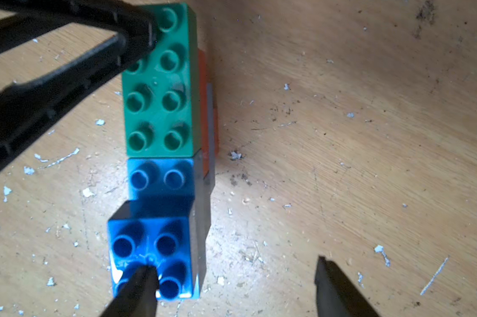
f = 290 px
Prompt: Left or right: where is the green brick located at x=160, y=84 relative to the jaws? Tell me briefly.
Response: Confirmed: left.

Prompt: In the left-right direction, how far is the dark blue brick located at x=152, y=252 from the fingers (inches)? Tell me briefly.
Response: Around 1 inch to the left.

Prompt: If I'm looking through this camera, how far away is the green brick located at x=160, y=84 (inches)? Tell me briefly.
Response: About 5 inches from the camera.

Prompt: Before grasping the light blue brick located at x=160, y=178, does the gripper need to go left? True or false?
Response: true

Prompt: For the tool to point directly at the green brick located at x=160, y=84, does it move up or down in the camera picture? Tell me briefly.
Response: Should be up.

